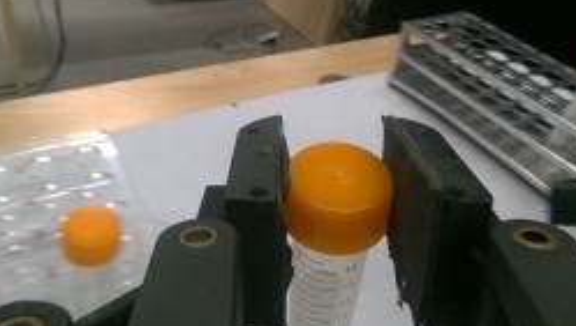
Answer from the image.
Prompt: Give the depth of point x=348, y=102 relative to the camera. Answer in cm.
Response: 50.3

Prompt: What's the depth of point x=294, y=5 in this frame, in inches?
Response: 85.4

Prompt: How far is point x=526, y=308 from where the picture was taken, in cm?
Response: 6.2

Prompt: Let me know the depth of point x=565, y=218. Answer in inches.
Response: 9.8

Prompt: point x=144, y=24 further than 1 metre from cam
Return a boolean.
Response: True

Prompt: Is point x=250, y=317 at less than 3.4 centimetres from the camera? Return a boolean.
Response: False

